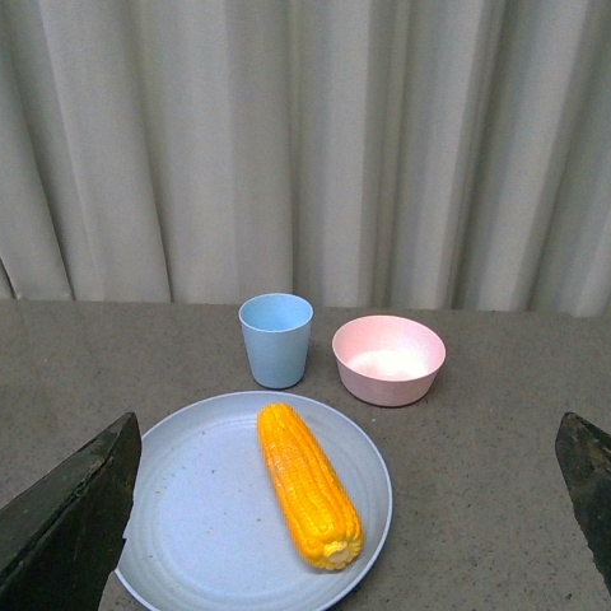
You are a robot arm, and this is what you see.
Please estimate how far the plate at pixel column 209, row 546 lies ahead of the gripper tips along its pointing axis. Round it.
=> Approximately 17 centimeters.
Estimate the straight-line distance from the gripper tips to the corn. Round it.
=> Approximately 28 centimeters.
Q: lateral offset of the plate from the end effector's fingertips. Round it.
=> Left 7 centimeters.
how much up/down does the arm need to go, in the end effector's frame, to face the plate straight on
Round it.
=> Down 28 centimeters.
